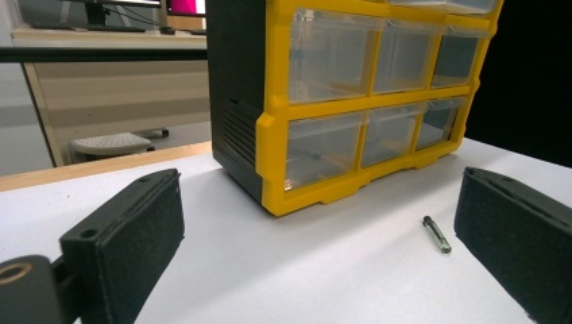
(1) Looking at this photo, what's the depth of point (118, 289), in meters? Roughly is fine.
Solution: 0.06 m.
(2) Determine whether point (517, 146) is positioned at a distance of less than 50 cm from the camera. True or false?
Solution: False.
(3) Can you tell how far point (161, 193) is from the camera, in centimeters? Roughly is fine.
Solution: 8 cm.
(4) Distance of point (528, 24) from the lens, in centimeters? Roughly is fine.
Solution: 94 cm.
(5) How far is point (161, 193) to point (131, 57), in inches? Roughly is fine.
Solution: 42 in.
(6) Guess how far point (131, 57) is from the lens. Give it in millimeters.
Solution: 966 mm.
